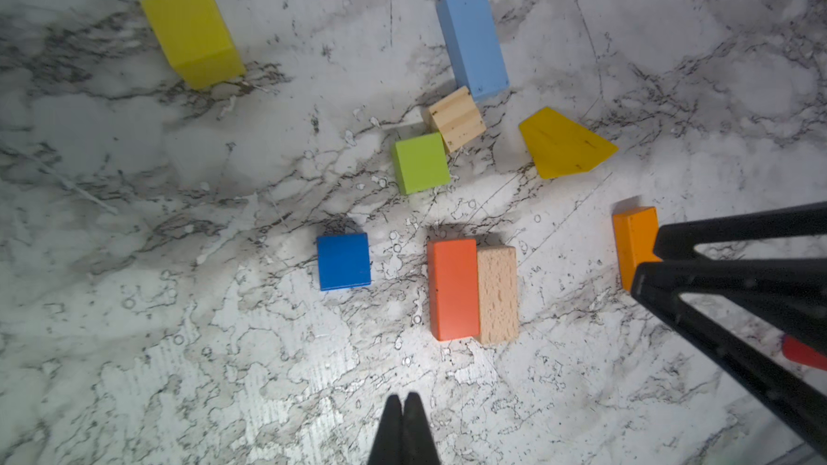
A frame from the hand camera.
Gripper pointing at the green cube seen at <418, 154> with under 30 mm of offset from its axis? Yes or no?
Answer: No.
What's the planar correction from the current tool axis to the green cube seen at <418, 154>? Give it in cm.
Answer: Right 1.5 cm, up 4.2 cm.
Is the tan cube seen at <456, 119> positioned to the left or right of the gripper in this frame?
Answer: Right.
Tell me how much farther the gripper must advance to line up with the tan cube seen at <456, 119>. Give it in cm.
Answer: 14.5 cm.
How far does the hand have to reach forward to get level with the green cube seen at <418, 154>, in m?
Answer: 0.130 m.
